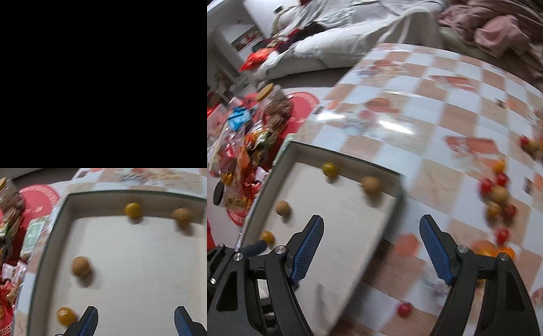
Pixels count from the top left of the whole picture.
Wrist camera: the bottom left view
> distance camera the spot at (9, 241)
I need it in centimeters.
I'd say 43.7 centimeters.
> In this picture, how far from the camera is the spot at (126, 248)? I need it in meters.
0.189 meters, roughly.
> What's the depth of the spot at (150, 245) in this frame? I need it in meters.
Close to 0.183 meters.
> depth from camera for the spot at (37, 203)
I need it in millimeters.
Estimated at 616 millimeters.
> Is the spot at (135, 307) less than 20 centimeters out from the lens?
Yes
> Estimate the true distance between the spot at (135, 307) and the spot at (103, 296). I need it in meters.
About 0.039 meters.
